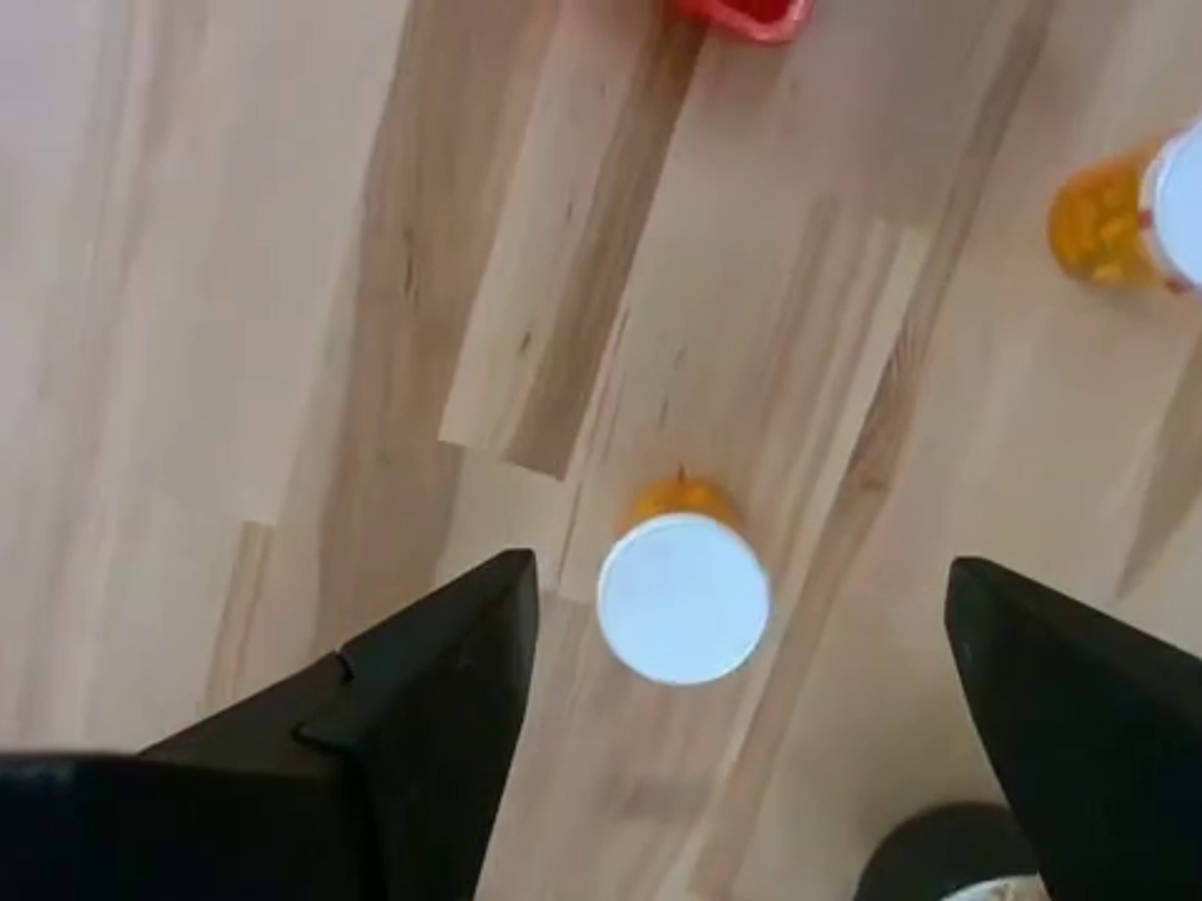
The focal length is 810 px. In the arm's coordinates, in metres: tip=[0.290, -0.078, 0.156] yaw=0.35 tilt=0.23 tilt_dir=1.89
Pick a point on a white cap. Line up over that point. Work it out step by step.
White cap: pixel (682, 601)
Spot straight below the gripper: (710, 458)
Gap right in the picture ≈ -0.010 m
Gap up in the picture ≈ -0.030 m
Picture right, in the arm's axes = (cos(yaw), sin(yaw)) = (cos(0.35), sin(0.35)) = (0.939, 0.343)
Picture up, in the arm's axes = (-sin(yaw), cos(yaw)) = (-0.343, 0.939)
Move = gap right × picture right + gap up × picture up = -0.010 × (0.939, 0.343) + (-0.030) × (-0.343, 0.939) = (0.001, -0.032) m
Target = tip + move = (0.290, -0.078) + (0.001, -0.032) = (0.291, -0.110) m
Distance to move = √(0.001² + (-0.032)²) = 0.032 m
Lined up already (within 0.02 m)? 0.032 ≥ 0.02, so no
